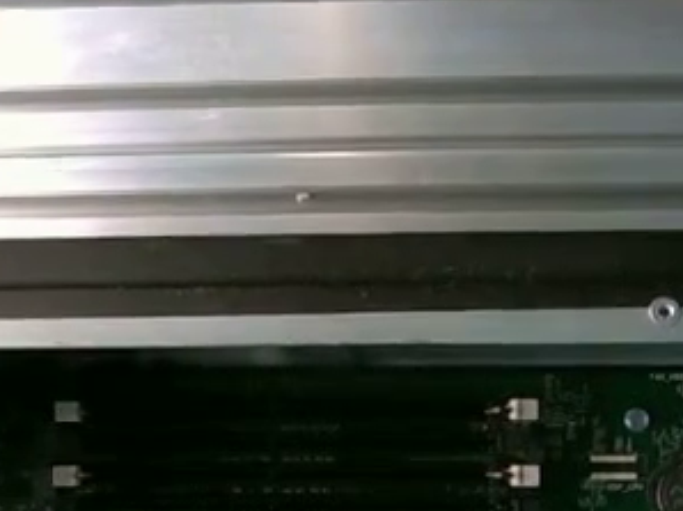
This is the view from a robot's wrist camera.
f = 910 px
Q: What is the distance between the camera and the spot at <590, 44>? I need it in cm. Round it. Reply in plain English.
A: The camera is 34 centimetres from the spot at <590, 44>.
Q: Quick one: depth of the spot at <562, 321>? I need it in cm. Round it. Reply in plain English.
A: Looks like 15 centimetres.
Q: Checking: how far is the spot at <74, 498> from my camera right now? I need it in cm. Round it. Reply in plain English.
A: It's roughly 28 centimetres from the lens.
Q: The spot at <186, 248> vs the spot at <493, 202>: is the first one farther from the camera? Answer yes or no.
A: no
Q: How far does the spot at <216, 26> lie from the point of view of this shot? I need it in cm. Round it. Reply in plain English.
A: 35 centimetres, roughly.
